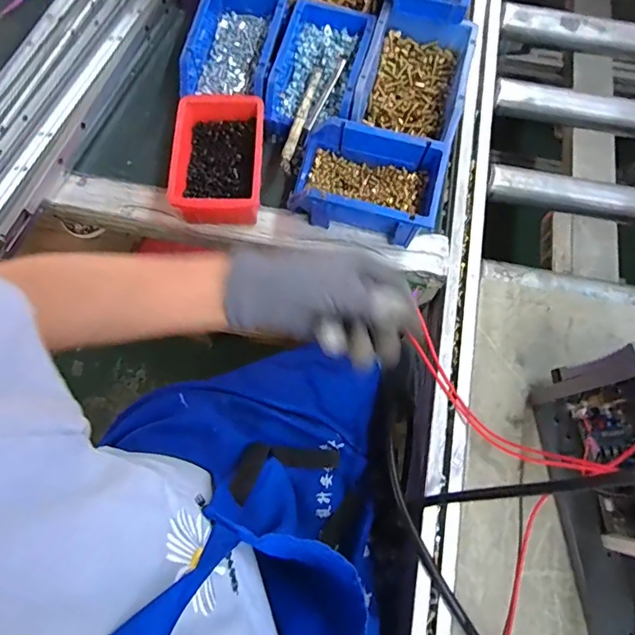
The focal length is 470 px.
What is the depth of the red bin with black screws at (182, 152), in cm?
55.0
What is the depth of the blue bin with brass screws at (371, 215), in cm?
53.6
